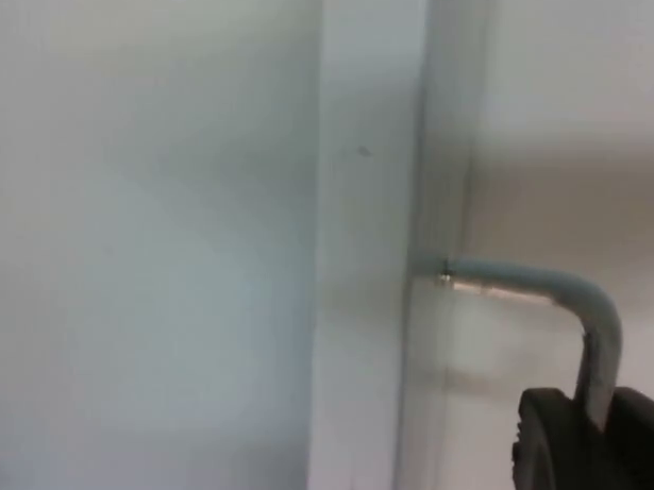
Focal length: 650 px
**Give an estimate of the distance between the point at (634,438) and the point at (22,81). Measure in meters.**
0.170m

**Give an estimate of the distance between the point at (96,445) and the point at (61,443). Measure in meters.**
0.014m

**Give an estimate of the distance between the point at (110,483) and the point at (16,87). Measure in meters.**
0.124m

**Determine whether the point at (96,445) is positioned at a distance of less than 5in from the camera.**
no

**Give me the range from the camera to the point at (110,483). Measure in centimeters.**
20.9cm

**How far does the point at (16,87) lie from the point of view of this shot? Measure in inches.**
7.2in

